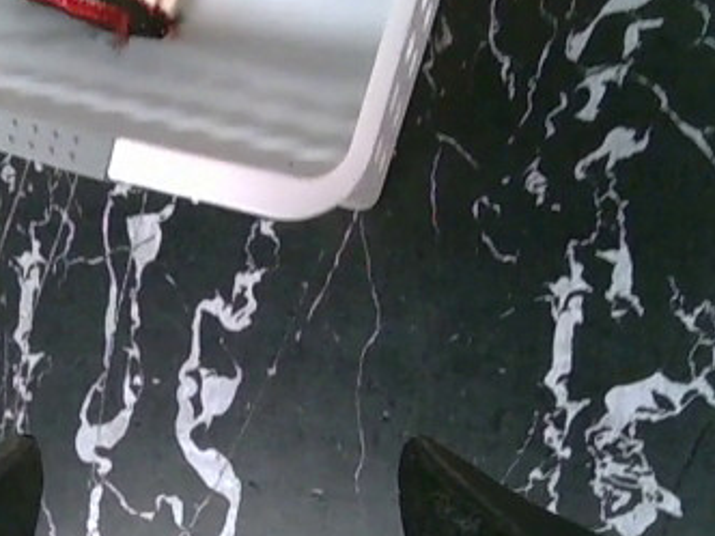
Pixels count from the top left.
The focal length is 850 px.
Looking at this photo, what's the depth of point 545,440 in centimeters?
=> 27.2 cm.
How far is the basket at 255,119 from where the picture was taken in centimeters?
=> 29.4 cm.
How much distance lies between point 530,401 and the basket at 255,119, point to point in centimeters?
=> 13.1 cm.
